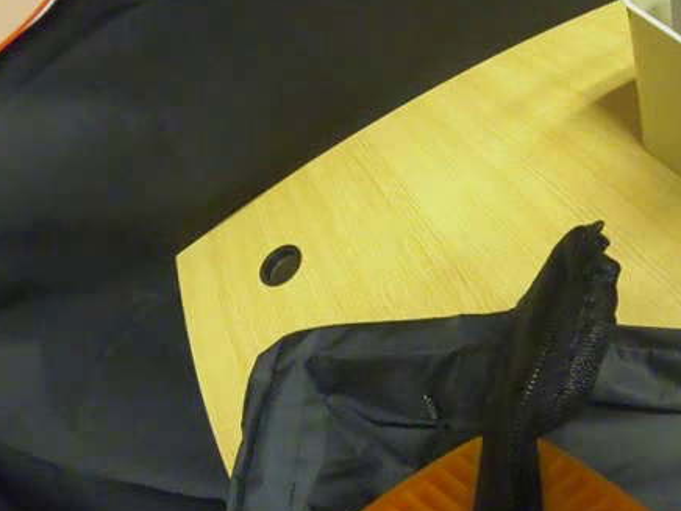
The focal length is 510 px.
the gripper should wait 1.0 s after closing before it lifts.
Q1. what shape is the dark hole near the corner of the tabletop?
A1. it's round, though it looks a bit oval from this angle.

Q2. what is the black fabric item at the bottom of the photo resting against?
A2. it seems to be on or up against a light wood-look tabletop.

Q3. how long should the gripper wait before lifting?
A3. 1.0 s

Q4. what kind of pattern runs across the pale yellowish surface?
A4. fine wood grain lines

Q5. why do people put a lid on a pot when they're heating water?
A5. the lid keeps heat and steam in, so the water boils faster.

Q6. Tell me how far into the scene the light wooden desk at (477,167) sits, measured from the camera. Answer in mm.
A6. 540 mm

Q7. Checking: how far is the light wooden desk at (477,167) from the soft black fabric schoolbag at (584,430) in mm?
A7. 356 mm

